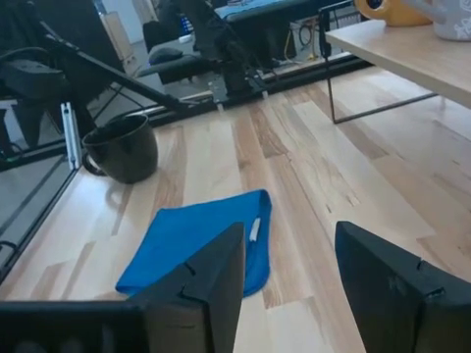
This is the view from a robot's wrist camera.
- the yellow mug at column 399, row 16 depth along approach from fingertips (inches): 13.1
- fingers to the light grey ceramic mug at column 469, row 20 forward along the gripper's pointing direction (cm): 21.3
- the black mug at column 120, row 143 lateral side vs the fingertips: left
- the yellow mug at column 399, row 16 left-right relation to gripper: right
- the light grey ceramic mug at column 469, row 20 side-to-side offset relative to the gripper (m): right: 0.174
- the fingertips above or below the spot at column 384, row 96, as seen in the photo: below
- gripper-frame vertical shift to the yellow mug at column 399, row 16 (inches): up: 4.1
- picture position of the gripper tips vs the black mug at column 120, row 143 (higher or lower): lower
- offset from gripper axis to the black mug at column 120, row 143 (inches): left: 8.8; down: 2.6
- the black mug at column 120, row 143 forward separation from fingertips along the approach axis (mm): 373
